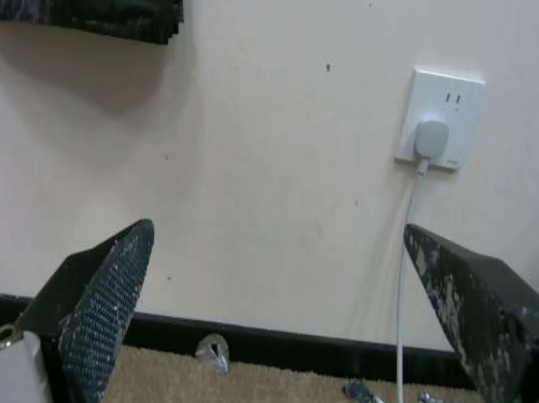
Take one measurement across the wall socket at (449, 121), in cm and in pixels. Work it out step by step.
Physical size: about 11.2 cm
Edge pixels: (406, 112), (474, 127)
Size in the image = sqrt((474 - 406)^2 + (127 - 112)^2) = 70 px
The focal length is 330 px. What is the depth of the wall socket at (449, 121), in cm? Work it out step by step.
Distance from the camera = focal length * physical size / size in the image = 330 * 11.2 / 70 = 52.8 cm
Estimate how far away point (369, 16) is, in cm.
44.4
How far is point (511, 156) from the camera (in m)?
0.515
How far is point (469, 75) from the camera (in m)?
0.470
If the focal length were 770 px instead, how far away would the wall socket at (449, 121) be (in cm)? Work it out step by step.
Distance from the camera = focal length * physical size / size in the image = 770 * 11.2 / 70 = 123.2 cm
